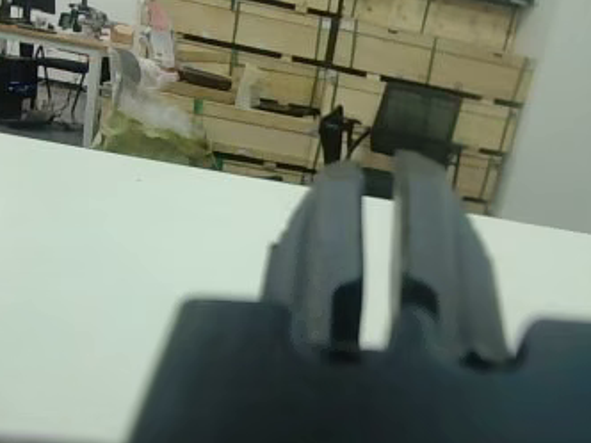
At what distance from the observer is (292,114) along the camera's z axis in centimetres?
316.3

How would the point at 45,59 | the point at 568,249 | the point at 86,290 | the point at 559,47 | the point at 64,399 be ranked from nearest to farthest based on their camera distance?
the point at 64,399
the point at 86,290
the point at 568,249
the point at 559,47
the point at 45,59

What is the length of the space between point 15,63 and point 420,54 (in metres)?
2.599

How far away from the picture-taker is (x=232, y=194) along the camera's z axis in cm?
62.6

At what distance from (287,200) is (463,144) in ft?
9.095

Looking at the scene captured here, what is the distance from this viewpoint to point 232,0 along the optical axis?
309.3 centimetres

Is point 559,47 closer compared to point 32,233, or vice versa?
point 32,233

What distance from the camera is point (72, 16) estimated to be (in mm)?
3408

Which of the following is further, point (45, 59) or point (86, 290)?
point (45, 59)

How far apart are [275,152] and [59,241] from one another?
107.95 inches

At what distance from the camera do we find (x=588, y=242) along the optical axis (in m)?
0.656

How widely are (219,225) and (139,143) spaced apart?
1.836 meters

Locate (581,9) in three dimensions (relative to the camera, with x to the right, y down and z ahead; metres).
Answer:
(1.505, -1.128, 2.580)

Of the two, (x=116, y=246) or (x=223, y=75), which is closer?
(x=116, y=246)

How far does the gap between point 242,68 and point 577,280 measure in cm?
292.6

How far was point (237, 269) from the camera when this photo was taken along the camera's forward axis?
0.417 m

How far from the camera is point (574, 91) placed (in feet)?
8.819

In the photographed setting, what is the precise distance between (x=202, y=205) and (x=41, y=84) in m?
3.954

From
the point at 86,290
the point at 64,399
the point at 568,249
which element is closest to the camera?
the point at 64,399

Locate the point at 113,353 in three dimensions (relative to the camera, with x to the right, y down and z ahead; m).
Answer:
(-0.094, 0.069, 0.292)

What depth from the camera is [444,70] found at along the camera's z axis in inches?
121.09

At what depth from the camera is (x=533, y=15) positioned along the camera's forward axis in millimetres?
2838

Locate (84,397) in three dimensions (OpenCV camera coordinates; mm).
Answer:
(-93, 79, 254)
